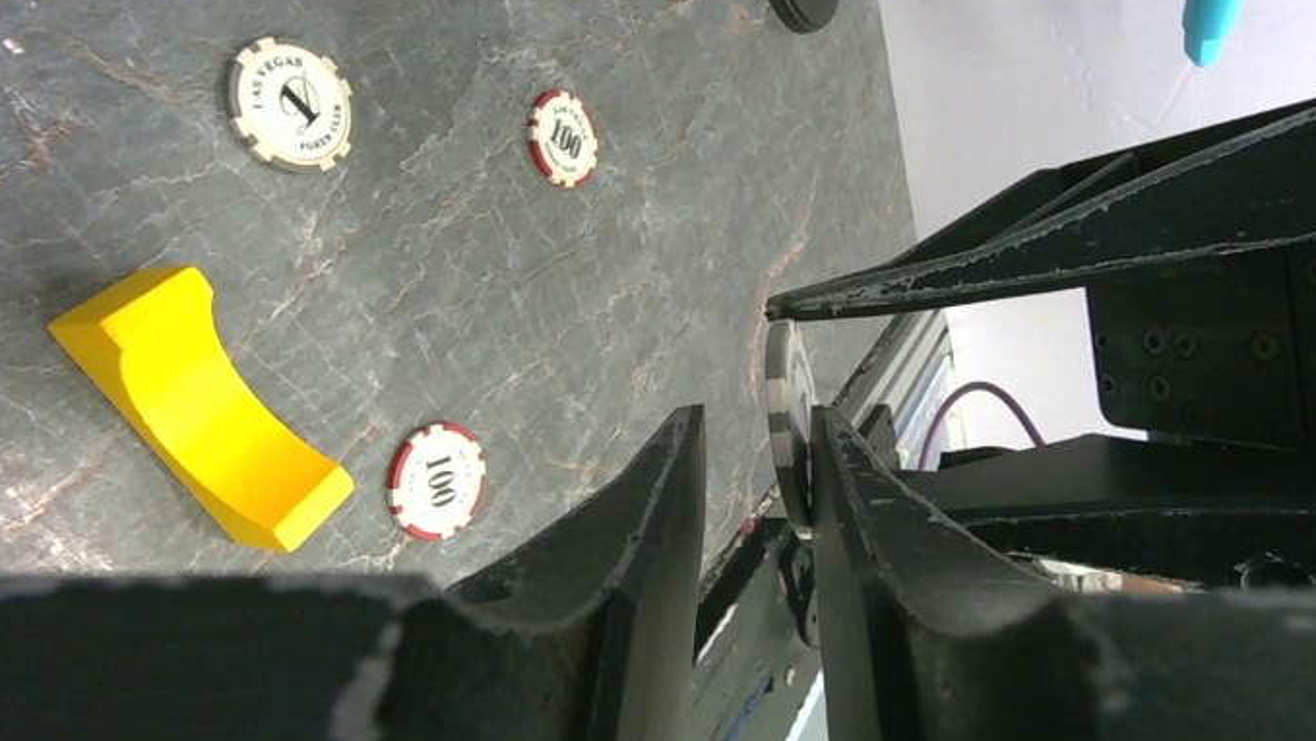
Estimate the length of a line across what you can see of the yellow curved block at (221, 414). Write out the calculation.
Real size ≈ 7.7 cm
Edge pixels: (113, 287), (315, 526)
Size in pixels = √((315 - 113)² + (526 - 287)²) = 313 px
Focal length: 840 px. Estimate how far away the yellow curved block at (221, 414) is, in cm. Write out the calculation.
Distance = focal length · real size / size in pixels = 840 · 7.7 / 313 = 20.7 cm
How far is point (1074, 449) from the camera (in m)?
0.173
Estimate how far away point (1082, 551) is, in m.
0.143
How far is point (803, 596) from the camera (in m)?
0.533
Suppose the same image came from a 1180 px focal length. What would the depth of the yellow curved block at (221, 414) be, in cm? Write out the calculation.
Distance = focal length · real size / size in pixels = 1180 · 7.7 / 313 = 29.0 cm
